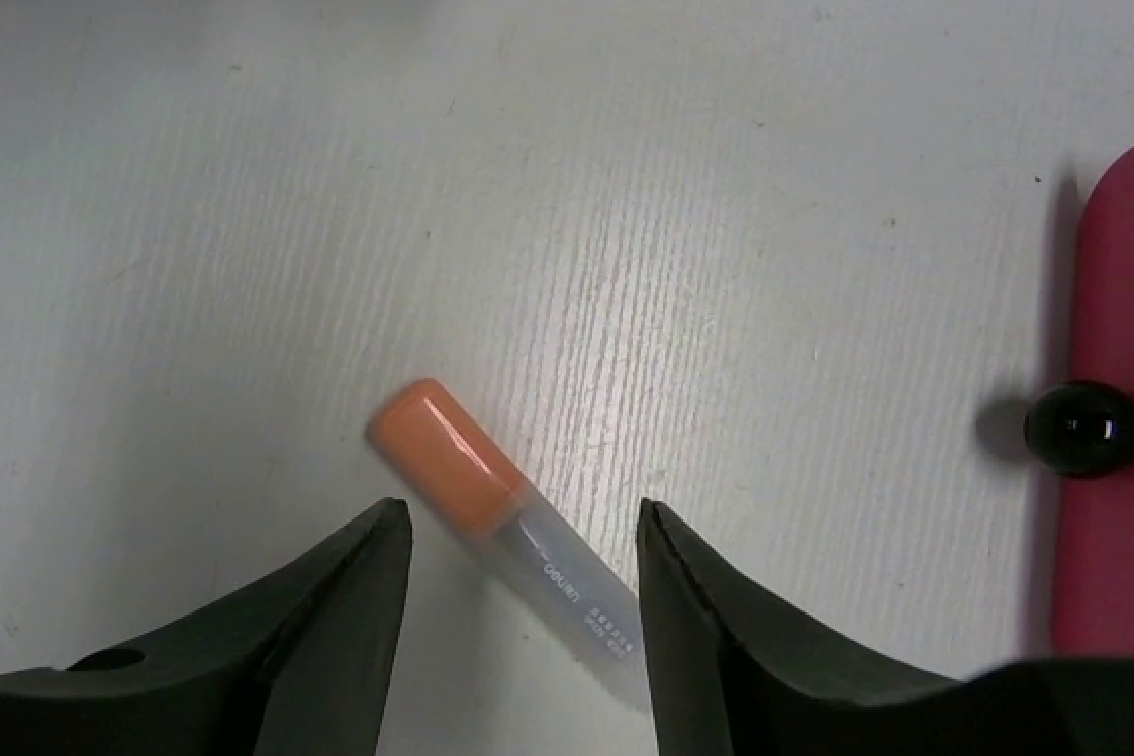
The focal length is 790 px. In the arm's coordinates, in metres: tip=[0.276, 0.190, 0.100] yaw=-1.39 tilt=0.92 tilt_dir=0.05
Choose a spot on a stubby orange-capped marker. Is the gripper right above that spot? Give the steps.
Stubby orange-capped marker: at (504, 508)
Spot straight below the gripper: (487, 496)
Error right in the picture ≈ 0.004 m
Error up in the picture ≈ -0.004 m
Picture right, in the arm's axes = (cos(yaw), sin(yaw)) = (cos(-1.39), sin(-1.39)) = (0.180, -0.984)
Picture up, in the arm's axes = (-sin(yaw), cos(yaw)) = (0.984, 0.180)
Move = error right × picture right + error up × picture up = 0.004 × (0.180, -0.984) + (-0.004) × (0.984, 0.180) = (-0.003, -0.005) m
Goal = tip + move = (0.276, 0.190) + (-0.003, -0.005) = (0.273, 0.185) m
Distance to move = √((-0.003)² + (-0.005)²) = 0.006 m
Lined up (within 0.02 m)? 0.006 < 0.02, so yes
